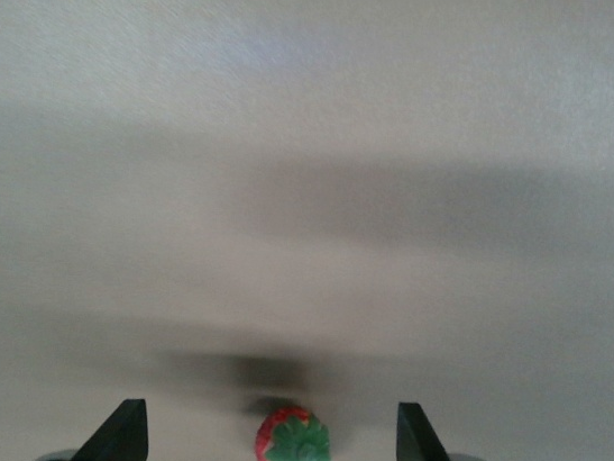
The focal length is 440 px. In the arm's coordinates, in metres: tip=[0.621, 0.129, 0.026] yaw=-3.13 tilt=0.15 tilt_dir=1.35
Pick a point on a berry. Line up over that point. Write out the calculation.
Berry: at (292, 445)
Going straight down, the gripper lands at: (282, 367)
Offset right in the image ≈ 0.006 m
Offset up in the image ≈ -0.019 m
Image right, in the arm's axes = (cos(yaw), sin(yaw)) = (cos(-3.13), sin(-3.13)) = (-1.000, -0.012)
Image up, in the arm's axes = (-sin(yaw), cos(yaw)) = (0.012, -1.000)
Move = offset right · image right + offset up · image up = 0.006 · (-1.000, -0.012) + (-0.019) · (0.012, -1.000) = (-0.006, 0.019) m
Goal = tip + move = (0.621, 0.129) + (-0.006, 0.019) = (0.615, 0.148) m
Length of the move = √((-0.006)² + 0.019²) = 0.01992 m
Lined up already (within 0.02 m)? 0.01992 < 0.02, so yes
